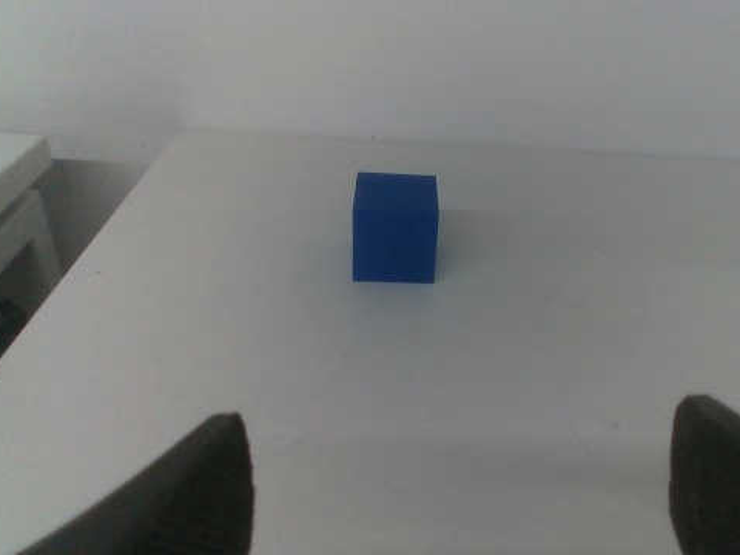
In this wrist-cam shot, is the blue cube right of the fingers? (Y/N)
Answer: N
How far must the end effector move forward until its tips are level with the blue cube?
Answer: Around 12.0 inches
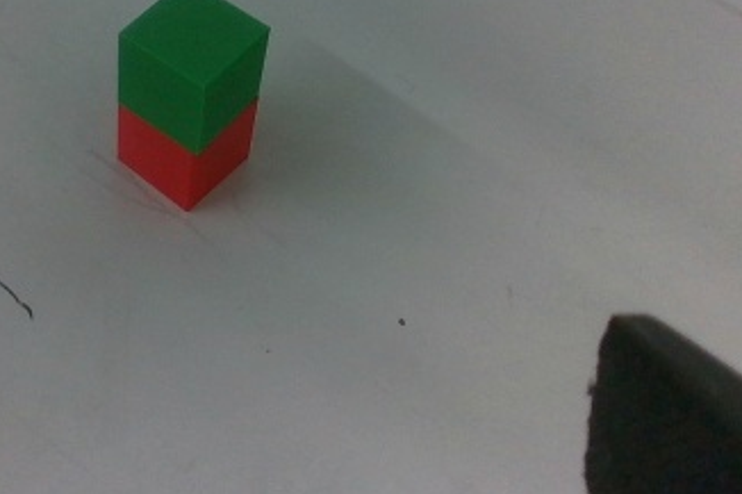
In this wrist-cam shot, is the green cube right of the fingers? (Y/N)
Answer: N
How far must the end effector move forward until its tips are level with the green cube?
Answer: Around 13.6 inches
